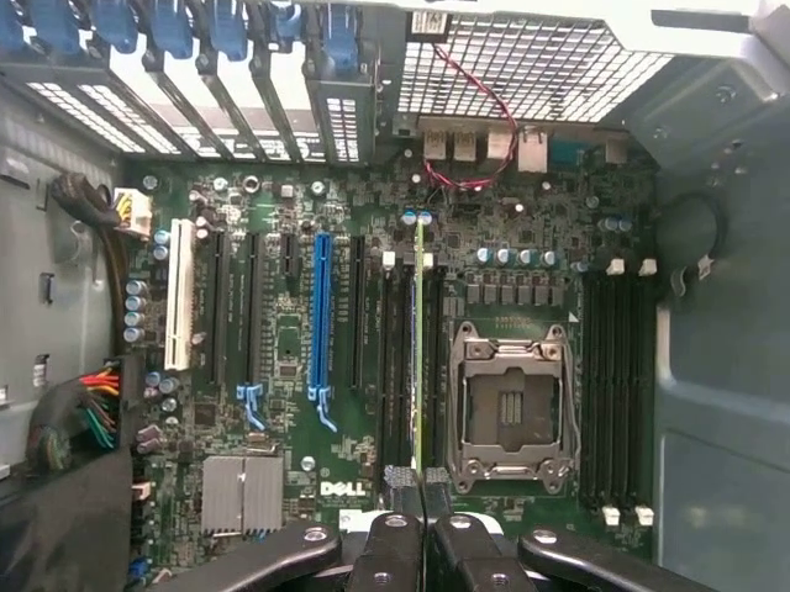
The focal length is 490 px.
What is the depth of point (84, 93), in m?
0.205
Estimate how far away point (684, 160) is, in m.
0.246
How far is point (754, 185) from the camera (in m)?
0.230
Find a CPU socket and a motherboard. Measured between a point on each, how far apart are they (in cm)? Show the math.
CPU socket: at (511, 416), depth ≈ 29.5 cm
Motherboard: at (338, 326), depth ≈ 29.4 cm
Offset across the image ≈ 11.8 cm
Depth offset = 29.5 - 29.4 = 0.1 cm
Distance = sqrt(offset across the image^2 + depth offset^2) = sqrt(11.8^2 + 0.1^2) = 11.8 cm
